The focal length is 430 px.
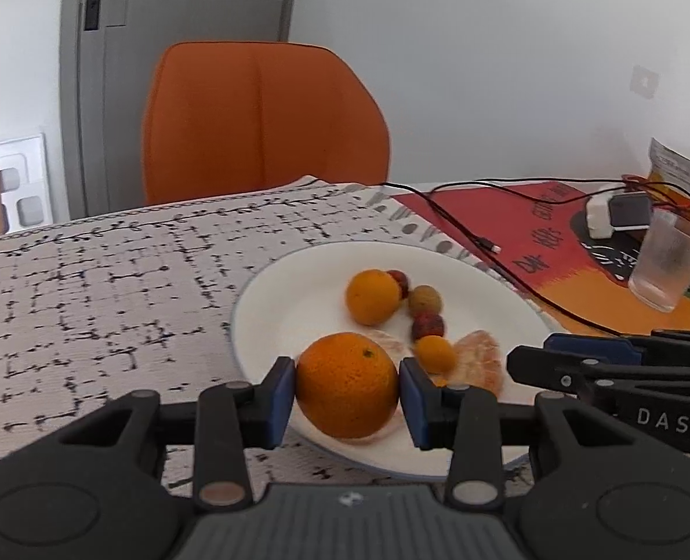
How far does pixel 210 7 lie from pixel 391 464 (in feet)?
5.355

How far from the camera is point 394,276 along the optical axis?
0.317 meters

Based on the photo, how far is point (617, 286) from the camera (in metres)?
0.441

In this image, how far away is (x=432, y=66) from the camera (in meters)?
1.012

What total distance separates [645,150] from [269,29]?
1.412 metres

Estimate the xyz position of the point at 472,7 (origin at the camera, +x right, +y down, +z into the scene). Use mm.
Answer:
(306, -654, 855)

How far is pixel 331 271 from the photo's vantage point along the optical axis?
31.5cm

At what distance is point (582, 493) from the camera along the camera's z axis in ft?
0.179

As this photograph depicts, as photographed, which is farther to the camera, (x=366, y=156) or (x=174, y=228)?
(x=366, y=156)

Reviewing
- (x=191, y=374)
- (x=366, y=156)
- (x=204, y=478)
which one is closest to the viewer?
(x=204, y=478)

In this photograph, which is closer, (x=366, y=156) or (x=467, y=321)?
(x=467, y=321)

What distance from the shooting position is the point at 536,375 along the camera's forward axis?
0.174 meters

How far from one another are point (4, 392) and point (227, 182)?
0.540 metres

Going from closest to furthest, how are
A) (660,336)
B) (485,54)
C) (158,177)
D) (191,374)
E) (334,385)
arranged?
(334,385)
(660,336)
(191,374)
(158,177)
(485,54)

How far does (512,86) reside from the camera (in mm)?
846

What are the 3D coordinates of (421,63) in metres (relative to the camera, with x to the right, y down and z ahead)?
(0.203, -0.578, 1.040)

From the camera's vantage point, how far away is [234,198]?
0.462m

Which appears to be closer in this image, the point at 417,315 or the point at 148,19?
the point at 417,315

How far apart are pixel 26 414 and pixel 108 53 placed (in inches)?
57.43

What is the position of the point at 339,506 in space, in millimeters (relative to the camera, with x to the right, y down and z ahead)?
(-1, 34, 58)

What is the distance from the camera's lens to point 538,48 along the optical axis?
759 millimetres

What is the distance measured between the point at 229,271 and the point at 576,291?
0.348m

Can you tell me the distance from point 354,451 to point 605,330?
29.4cm
